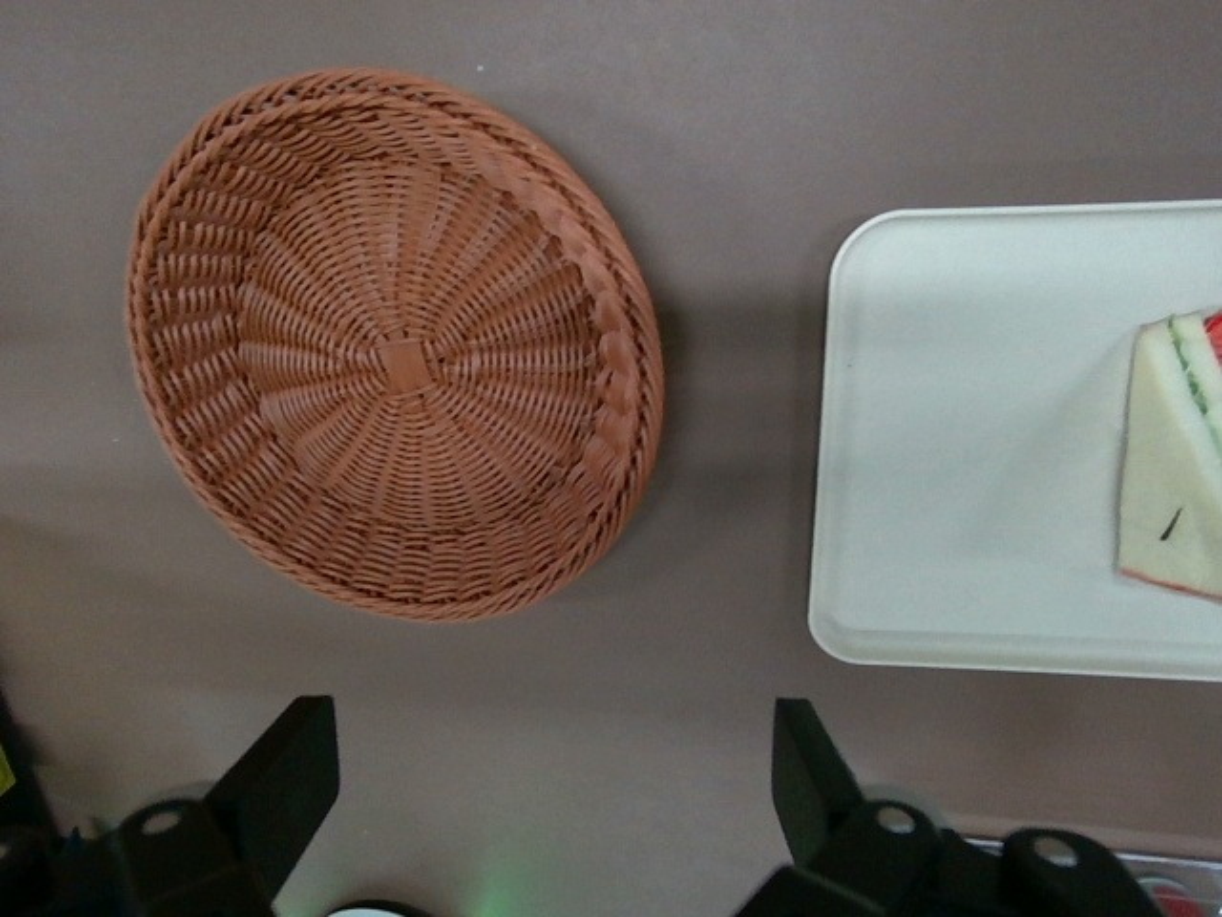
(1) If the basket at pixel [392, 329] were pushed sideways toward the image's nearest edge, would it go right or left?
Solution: left
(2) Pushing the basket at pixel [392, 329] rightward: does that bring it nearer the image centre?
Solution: yes
